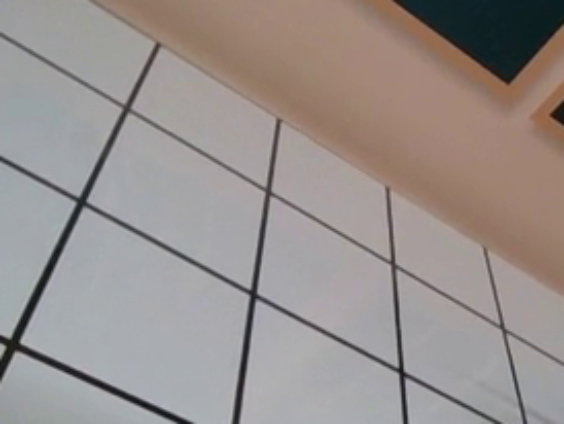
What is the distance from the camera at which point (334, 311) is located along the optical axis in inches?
18.34

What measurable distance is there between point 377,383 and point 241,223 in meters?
0.12

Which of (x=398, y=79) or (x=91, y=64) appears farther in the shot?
(x=398, y=79)

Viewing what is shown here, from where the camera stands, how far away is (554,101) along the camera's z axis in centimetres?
60.7

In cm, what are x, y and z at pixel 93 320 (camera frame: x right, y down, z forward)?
(-7.9, 4.6, 35.9)

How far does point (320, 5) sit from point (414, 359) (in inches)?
10.23

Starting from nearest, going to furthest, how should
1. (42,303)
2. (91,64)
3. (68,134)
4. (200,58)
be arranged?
(42,303) → (68,134) → (91,64) → (200,58)

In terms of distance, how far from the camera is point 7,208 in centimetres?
37.8

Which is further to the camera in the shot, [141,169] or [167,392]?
[141,169]

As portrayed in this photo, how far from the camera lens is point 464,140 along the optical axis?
62.7cm

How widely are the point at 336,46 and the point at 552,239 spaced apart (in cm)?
24.9

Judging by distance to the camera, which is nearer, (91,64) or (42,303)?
(42,303)

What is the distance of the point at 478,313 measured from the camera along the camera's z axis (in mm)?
565

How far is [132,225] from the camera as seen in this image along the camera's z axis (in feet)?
1.38

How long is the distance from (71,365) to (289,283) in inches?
6.07

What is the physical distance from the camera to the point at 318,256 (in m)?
0.50

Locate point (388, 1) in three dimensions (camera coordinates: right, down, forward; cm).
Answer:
(7.6, -15.1, 57.4)

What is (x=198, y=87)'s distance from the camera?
561 millimetres

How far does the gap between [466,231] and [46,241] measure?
370 millimetres

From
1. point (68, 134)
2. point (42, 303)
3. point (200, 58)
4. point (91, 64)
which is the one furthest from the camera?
point (200, 58)

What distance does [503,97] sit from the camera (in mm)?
608

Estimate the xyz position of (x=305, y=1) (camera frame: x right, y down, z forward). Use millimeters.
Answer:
(18, -150, 577)

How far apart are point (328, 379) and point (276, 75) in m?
0.26
